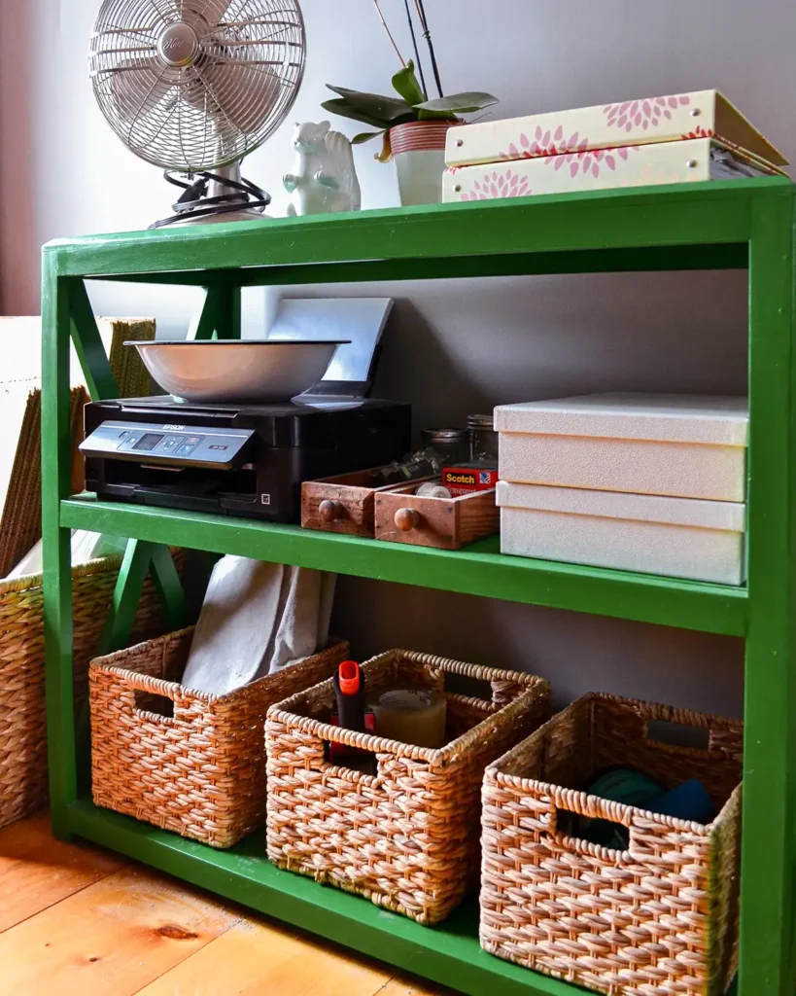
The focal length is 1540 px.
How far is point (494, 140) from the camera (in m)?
1.858
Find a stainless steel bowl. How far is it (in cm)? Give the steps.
Location: (237, 370)
Edge pixels: (148, 368), (327, 368)
Size in the image = 327 - 148 = 179 px
Real size: about 24.9 cm
Depth = focal length * real size / size in the image = 1540 * 24.9 / 179 = 214.2 cm
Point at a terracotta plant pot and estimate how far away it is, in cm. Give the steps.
Location: (420, 160)
Edge pixels: (418, 203), (421, 122)
Size in the image = sqrt((421 - 418)^2 + (203 - 122)^2) = 81 px
Real size: about 11.1 cm
Depth = focal length * real size / size in the image = 1540 * 11.1 / 81 = 211.0 cm
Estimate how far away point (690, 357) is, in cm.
214.7
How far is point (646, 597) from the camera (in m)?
1.766
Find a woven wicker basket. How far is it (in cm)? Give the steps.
Location: (407, 790)
Edge pixels: (282, 868), (540, 678)
Size in the image = sqrt((540 - 282)^2 + (868 - 678)^2) = 320 px
Real size: about 42.2 cm
Depth = focal length * real size / size in the image = 1540 * 42.2 / 320 = 203.1 cm
